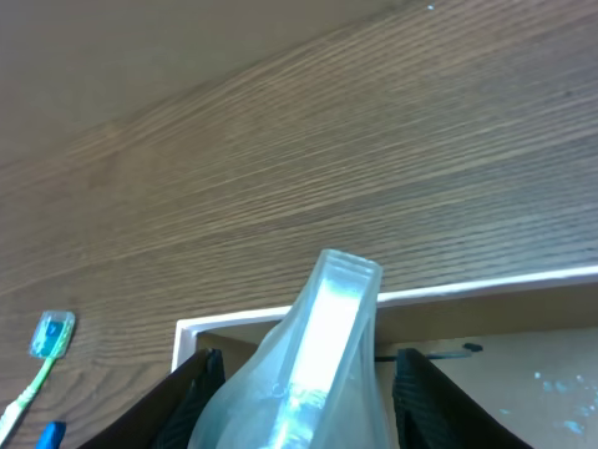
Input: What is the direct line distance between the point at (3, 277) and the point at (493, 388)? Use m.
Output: Approximately 0.449 m.
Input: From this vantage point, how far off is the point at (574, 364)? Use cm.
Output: The point at (574, 364) sits about 18.8 cm away.
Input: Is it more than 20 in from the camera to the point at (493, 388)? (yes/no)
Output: no
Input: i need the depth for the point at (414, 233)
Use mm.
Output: Maybe 246 mm.
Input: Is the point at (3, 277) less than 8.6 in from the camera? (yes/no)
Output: no
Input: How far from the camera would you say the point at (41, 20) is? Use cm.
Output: Approximately 31.7 cm.
